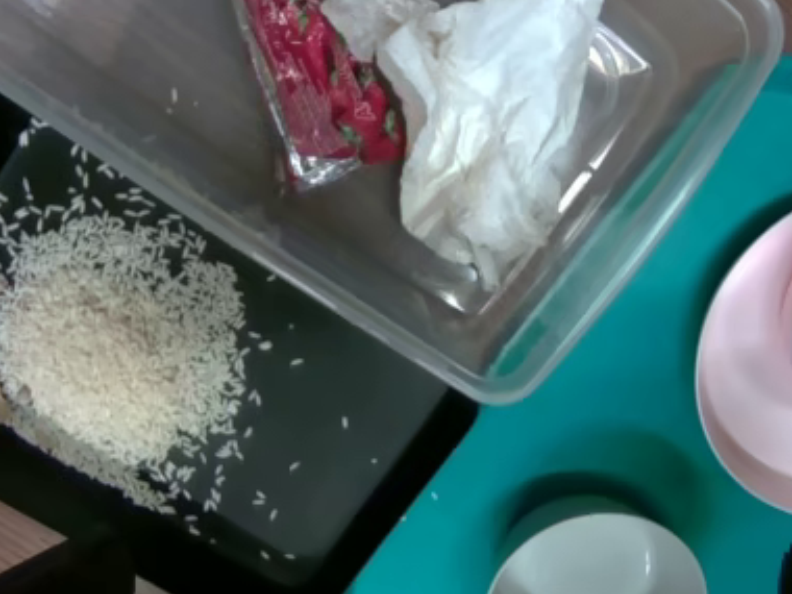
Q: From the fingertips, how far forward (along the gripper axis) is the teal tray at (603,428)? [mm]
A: 249 mm
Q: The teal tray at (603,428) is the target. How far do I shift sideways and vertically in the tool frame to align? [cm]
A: 8.2 cm to the right, 15.0 cm down
